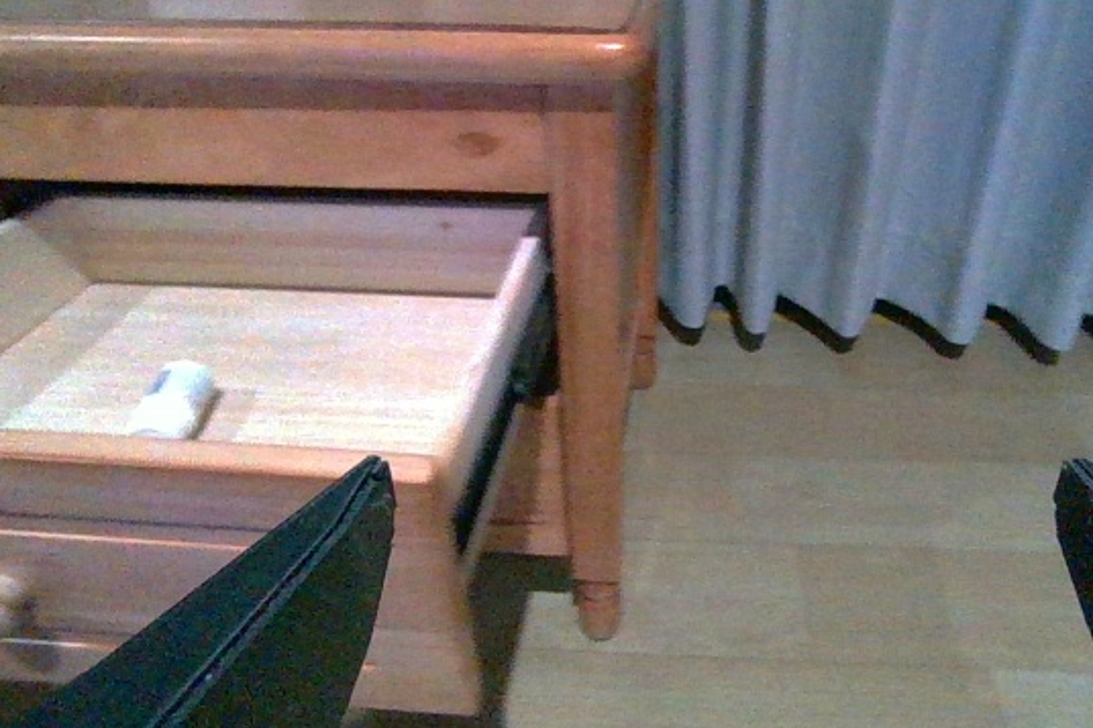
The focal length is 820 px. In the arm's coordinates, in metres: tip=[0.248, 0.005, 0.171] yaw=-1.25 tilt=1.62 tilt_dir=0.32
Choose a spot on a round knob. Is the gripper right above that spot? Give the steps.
Round knob: pixel (15, 578)
Where the gripper would land: below the picture
Error right in the picture ≈ -0.268 m
Error up in the picture ≈ 0.155 m
Picture right, in the arm's axes = (cos(yaw), sin(yaw)) = (cos(-1.25), sin(-1.25)) = (0.315, -0.949)
Picture up, in the arm's axes = (-sin(yaw), cos(yaw)) = (0.949, 0.315)
Move = error right × picture right + error up × picture up = -0.268 × (0.315, -0.949) + 0.155 × (0.949, 0.315) = (0.063, 0.303) m
New position = tip + move = (0.248, 0.005) + (0.063, 0.303) = (0.311, 0.308) m
Length of the move = √(0.063² + 0.303²) = 0.309 m
Lined up (within 0.02 m)? 0.309 ≥ 0.02, so no
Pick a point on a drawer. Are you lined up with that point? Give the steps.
Drawer: pixel (359, 329)
Where the gripper would land: below the picture
Error right in the picture ≈ -0.192 m
Error up in the picture ≈ 0.349 m
Picture right, in the arm's axes = (cos(yaw), sin(yaw)) = (cos(-1.25), sin(-1.25)) = (0.315, -0.949)
Picture up, in the arm's axes = (-sin(yaw), cos(yaw)) = (0.949, 0.315)
Move = error right × picture right + error up × picture up = -0.192 × (0.315, -0.949) + 0.349 × (0.949, 0.315) = (0.271, 0.292) m
New position = tip + move = (0.248, 0.005) + (0.271, 0.292) = (0.519, 0.297) m
Length of the move = √(0.271² + 0.292²) = 0.398 m
Lined up (within 0.02 m)? 0.398 ≥ 0.02, so no
